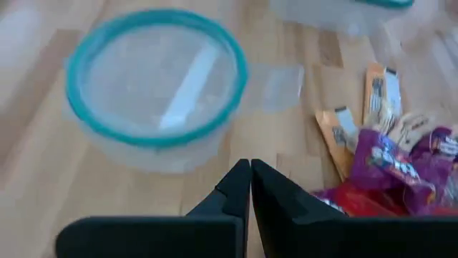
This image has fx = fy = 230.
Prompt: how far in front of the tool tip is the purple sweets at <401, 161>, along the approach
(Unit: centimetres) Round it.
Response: 7 cm

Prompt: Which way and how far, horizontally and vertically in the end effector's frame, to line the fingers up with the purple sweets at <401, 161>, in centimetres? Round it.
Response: right by 12 cm / down by 3 cm

